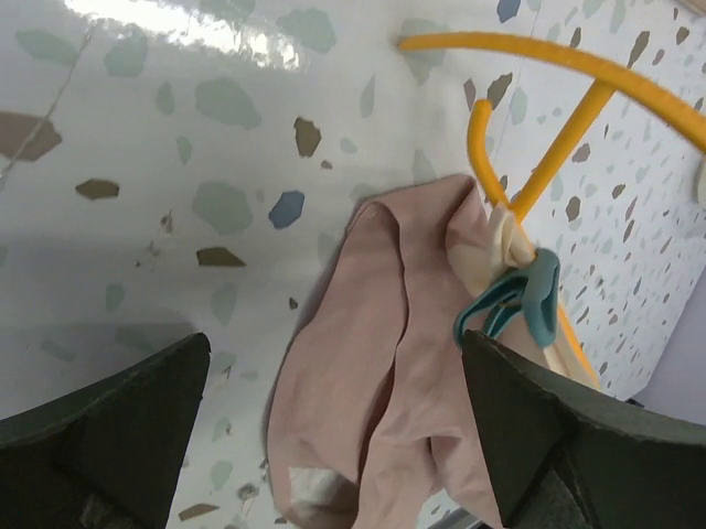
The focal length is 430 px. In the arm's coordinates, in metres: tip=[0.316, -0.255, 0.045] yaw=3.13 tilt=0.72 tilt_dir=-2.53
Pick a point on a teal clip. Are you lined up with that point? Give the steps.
Teal clip: pixel (519, 303)
Going straight down, the gripper lands at: (289, 298)
Offset right in the picture ≈ 0.059 m
Offset up in the picture ≈ 0.009 m
Picture right, in the arm's axes = (cos(yaw), sin(yaw)) = (cos(3.13), sin(3.13)) = (-1.000, 0.012)
Picture up, in the arm's axes = (-sin(yaw), cos(yaw)) = (-0.012, -1.000)
Move = offset right * picture right + offset up * picture up = 0.059 * (-1.000, 0.012) + 0.009 * (-0.012, -1.000) = (-0.059, -0.008) m
Goal = tip + move = (0.316, -0.255) + (-0.059, -0.008) = (0.257, -0.263) m
Distance to move = sqrt((-0.059)^2 + (-0.008)^2) = 0.060 m
Lined up (within 0.02 m)? 0.060 >= 0.02, so no
